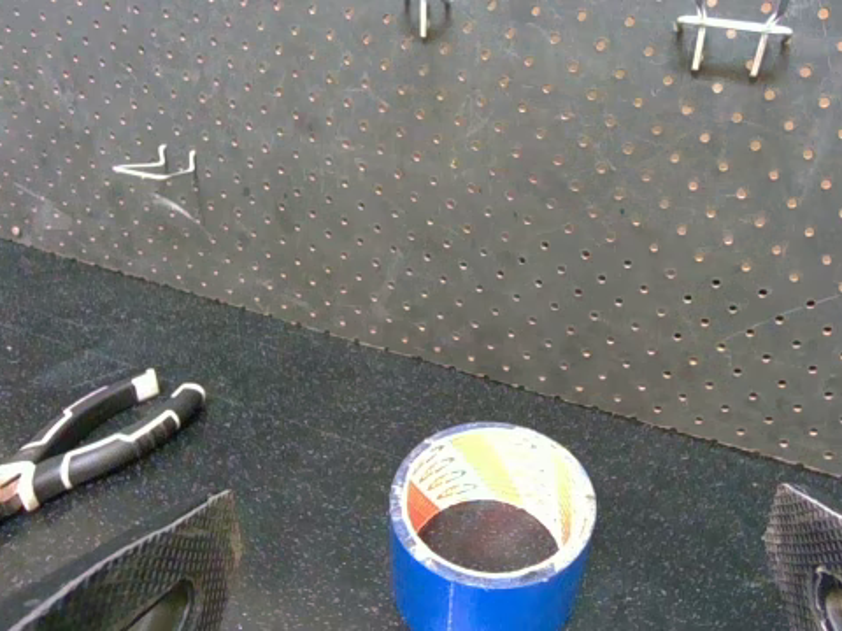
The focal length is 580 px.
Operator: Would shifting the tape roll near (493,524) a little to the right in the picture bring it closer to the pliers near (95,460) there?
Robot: no
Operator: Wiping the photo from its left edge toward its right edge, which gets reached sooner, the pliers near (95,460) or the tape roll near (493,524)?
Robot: the pliers
